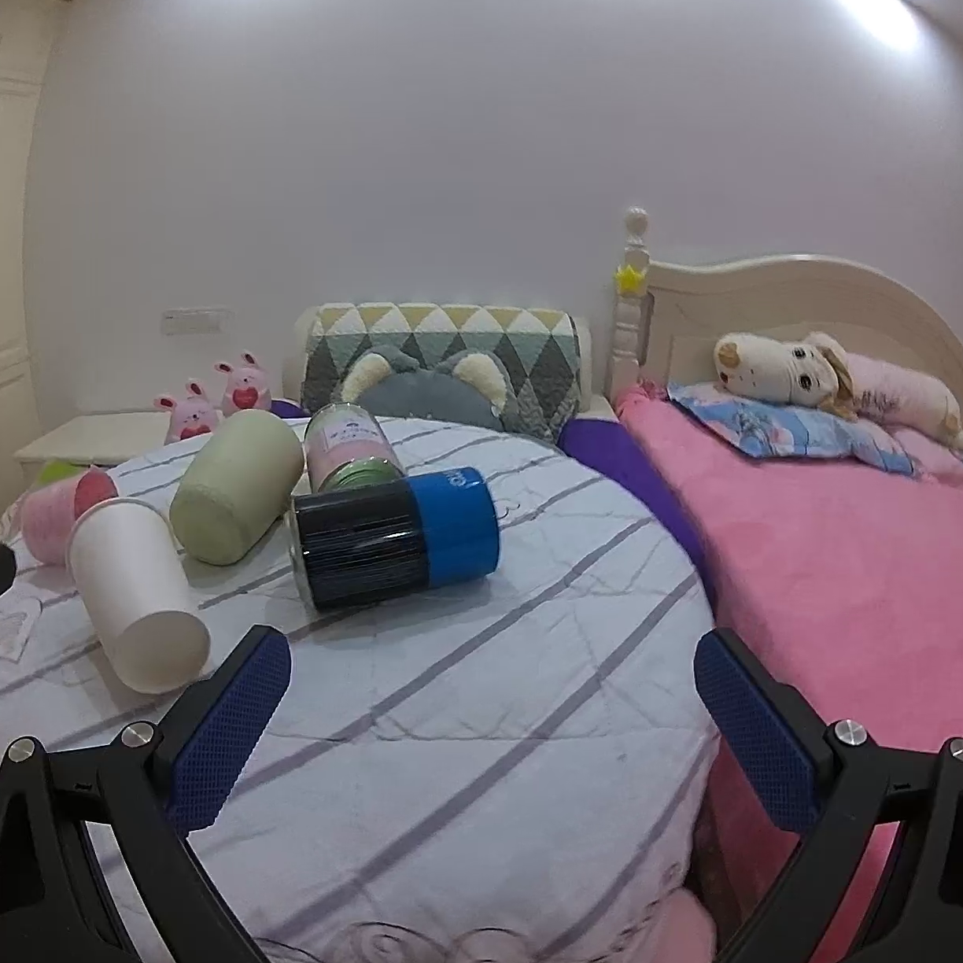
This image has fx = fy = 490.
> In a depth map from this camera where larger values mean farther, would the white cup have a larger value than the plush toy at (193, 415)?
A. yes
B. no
B.
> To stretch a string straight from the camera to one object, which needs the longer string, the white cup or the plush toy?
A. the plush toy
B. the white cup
A.
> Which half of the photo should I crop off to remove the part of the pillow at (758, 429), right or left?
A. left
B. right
B.
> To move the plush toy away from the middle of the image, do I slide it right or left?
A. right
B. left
B.
